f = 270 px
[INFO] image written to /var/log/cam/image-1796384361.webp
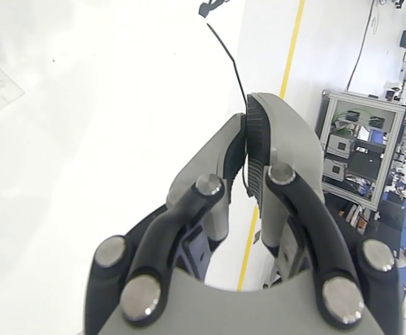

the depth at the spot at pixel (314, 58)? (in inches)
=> 95.4 inches
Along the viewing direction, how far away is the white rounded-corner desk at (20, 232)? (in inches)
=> 15.7 inches
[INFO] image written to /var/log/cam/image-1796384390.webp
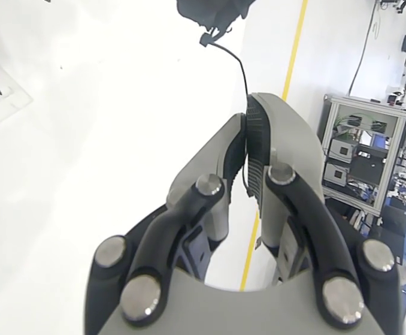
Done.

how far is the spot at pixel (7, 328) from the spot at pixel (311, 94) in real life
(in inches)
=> 109.0 inches
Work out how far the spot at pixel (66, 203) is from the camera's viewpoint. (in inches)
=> 16.6 inches
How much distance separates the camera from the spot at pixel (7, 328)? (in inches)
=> 17.2 inches
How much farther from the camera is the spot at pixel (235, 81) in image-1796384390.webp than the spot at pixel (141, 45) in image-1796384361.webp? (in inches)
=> 7.5 inches
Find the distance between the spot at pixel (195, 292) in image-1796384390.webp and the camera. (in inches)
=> 2.8 inches
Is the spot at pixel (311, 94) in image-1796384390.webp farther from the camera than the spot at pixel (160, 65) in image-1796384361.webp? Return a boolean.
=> true
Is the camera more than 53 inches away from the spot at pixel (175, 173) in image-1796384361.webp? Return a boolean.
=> false
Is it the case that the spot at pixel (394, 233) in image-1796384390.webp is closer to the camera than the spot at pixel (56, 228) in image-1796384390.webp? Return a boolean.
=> false
